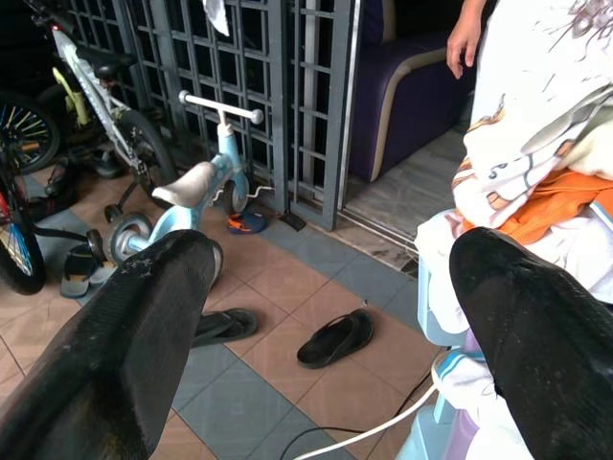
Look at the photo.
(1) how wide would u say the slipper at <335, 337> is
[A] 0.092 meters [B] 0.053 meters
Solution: [A]
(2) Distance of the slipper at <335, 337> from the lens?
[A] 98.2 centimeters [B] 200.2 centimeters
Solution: [A]
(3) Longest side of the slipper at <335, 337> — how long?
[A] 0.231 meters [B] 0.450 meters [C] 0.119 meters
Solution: [A]
